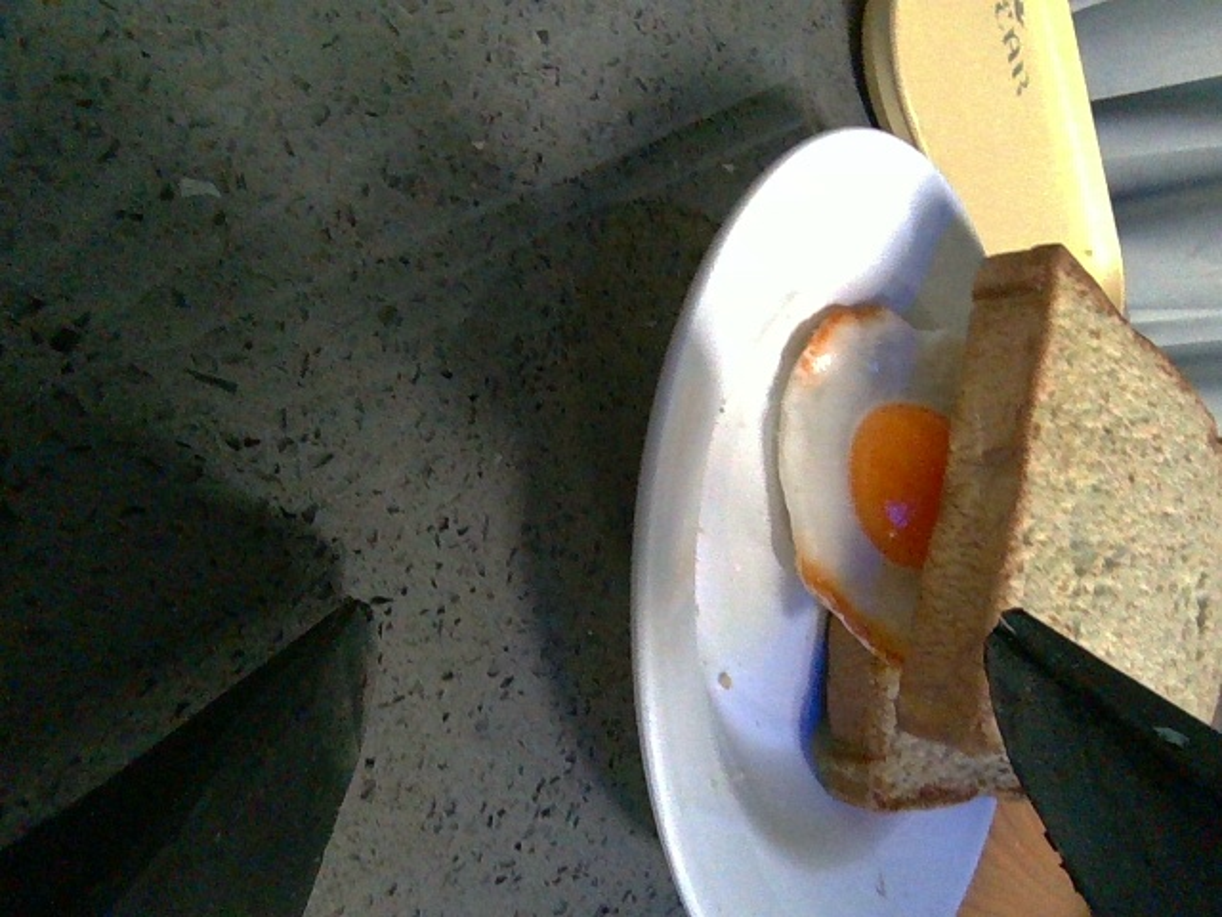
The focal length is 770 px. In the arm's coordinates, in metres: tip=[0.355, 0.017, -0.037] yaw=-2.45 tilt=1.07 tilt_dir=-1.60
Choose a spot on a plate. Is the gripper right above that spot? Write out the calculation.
Plate: pixel (726, 650)
Spot straight below the gripper: (474, 624)
Gap right in the image ≈ 0.069 m
Gap up in the image ≈ -0.005 m
Image right, in the arm's axes = (cos(yaw), sin(yaw)) = (cos(-2.45), sin(-2.45)) = (-0.770, -0.638)
Image up, in the arm's axes = (-sin(yaw), cos(yaw)) = (0.638, -0.770)
Move = gap right × image right + gap up × image up = 0.069 × (-0.770, -0.638) + (-0.005) × (0.638, -0.770) = (-0.056, -0.040) m
New position = tip + move = (0.355, 0.017) + (-0.056, -0.040) = (0.299, -0.023) m
Length of the move = √((-0.056)² + (-0.040)²) = 0.069 m
Lined up (within 0.02 m)? 0.069 ≥ 0.02, so no
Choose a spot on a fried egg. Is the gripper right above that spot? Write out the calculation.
Fried egg: pixel (867, 480)
Spot straight below the gripper: (474, 624)
Gap right in the image ≈ 0.095 m
Gap up in the image ≈ 0.036 m
Image right, in the arm's axes = (cos(yaw), sin(yaw)) = (cos(-2.45), sin(-2.45)) = (-0.770, -0.638)
Image up, in the arm's axes = (-sin(yaw), cos(yaw)) = (0.638, -0.770)
Move = gap right × image right + gap up × image up = 0.095 × (-0.770, -0.638) + 0.036 × (0.638, -0.770) = (-0.050, -0.088) m
New position = tip + move = (0.355, 0.017) + (-0.050, -0.088) = (0.305, -0.071) m
Length of the move = √((-0.050)² + (-0.088)²) = 0.101 m
Lined up (within 0.02 m)? 0.101 ≥ 0.02, so no
